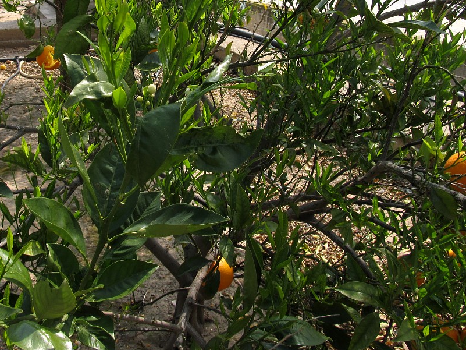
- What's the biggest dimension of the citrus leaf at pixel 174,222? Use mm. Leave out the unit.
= 113
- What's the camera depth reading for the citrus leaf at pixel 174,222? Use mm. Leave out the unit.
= 765
